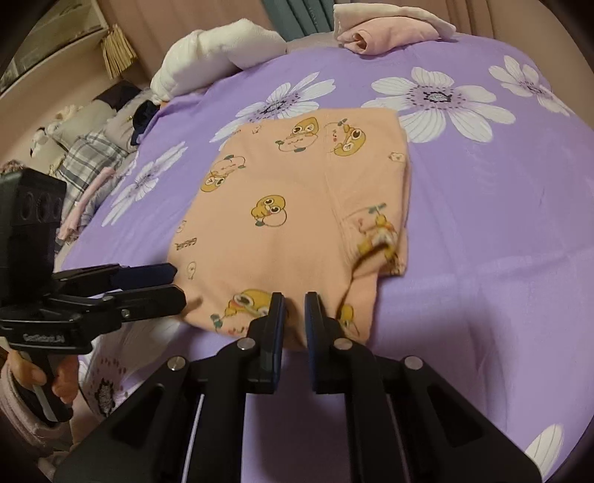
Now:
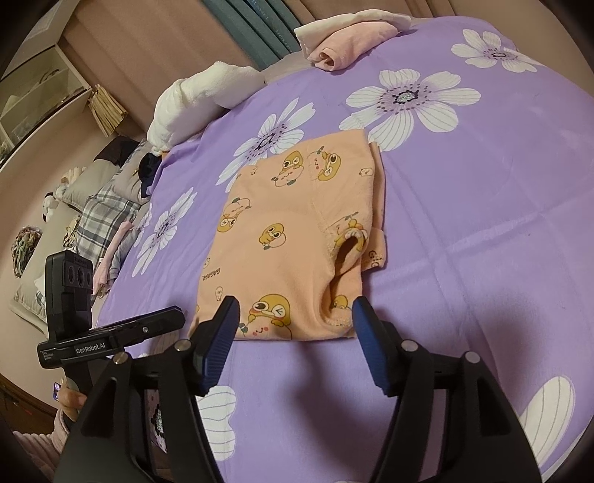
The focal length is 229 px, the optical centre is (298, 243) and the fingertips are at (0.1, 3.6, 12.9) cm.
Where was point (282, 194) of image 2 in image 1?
[287, 161]
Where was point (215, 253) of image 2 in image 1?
[194, 217]
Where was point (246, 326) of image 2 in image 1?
[220, 320]
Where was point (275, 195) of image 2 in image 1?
[278, 160]
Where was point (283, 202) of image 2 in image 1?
[287, 171]
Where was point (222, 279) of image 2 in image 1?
[198, 252]
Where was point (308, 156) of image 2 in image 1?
[325, 126]
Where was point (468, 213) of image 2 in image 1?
[499, 234]
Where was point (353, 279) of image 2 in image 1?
[367, 287]
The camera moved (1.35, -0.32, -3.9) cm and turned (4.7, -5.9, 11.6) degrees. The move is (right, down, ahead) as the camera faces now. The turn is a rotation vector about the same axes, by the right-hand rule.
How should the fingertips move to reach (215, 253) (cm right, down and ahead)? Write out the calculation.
Match in image 1: (194, 217)
Lens distortion: small
With the camera's turn undone = (194, 217) rotated by (-4.7, 5.9, -11.6) degrees = (220, 255)
Parallax in x = 220 − 215 = 5 px, too small to triangulate
Depth ≈ 23.3 cm
Right of the camera ≈ -8.8 cm
Down from the camera ≈ 1.1 cm
Offset = (right, down, depth) − fingertips = (-8.8, 1.1, 23.3) − (0.1, 3.6, 12.9) = (-8.9, -2.5, 10.4) cm
If I closed now, would that point be between the fingertips? no
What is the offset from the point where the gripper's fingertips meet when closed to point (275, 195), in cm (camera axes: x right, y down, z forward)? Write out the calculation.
Match in image 1: (278, 160)
Lens distortion: too large to triangulate
Depth ≈ 24.0 cm
Right of the camera = (x − centre x) × depth / focal length = (275 − 298) × 24.0 / 229 = -2.4 cm
Down from the camera = (y − centre y) × depth / focal length = (195 − 243) × 24.0 / 229 = -5.0 cm
Offset = (right, down, depth) − fingertips = (-2.4, -5.0, 24.0) − (0.1, 3.6, 12.9) = (-2.5, -8.6, 11.1) cm
If I closed now, would that point be between the fingertips? no
